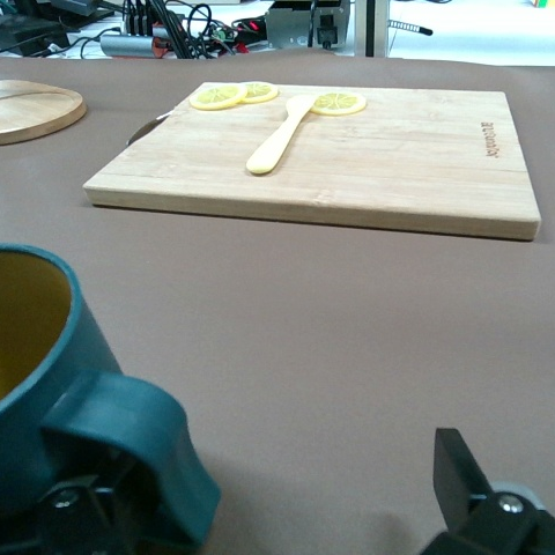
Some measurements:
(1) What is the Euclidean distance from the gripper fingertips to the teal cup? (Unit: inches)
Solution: 3.5 inches
